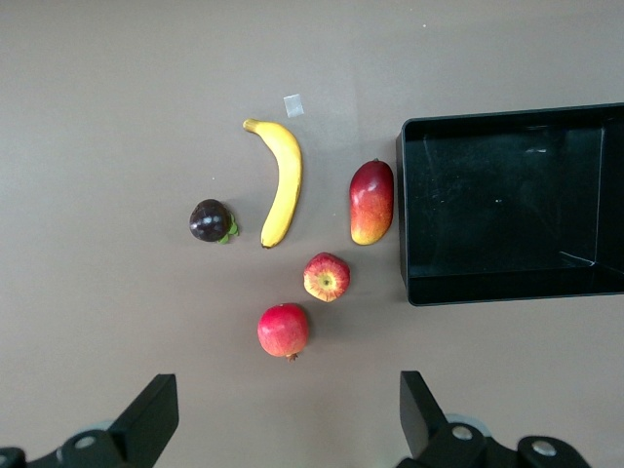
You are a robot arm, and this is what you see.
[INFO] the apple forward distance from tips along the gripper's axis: 377 mm
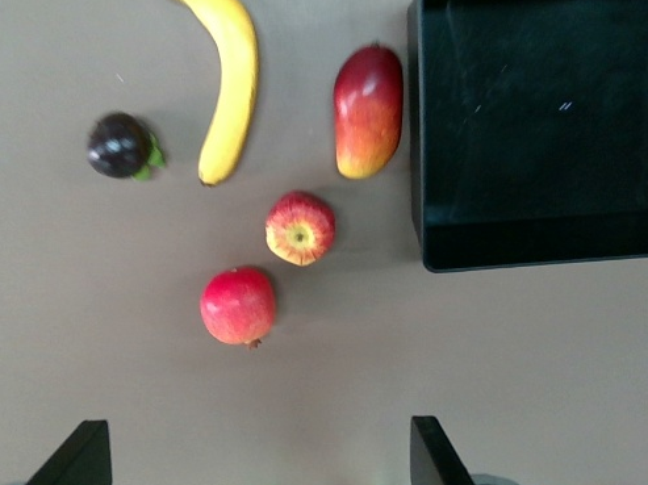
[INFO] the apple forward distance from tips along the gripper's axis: 322 mm
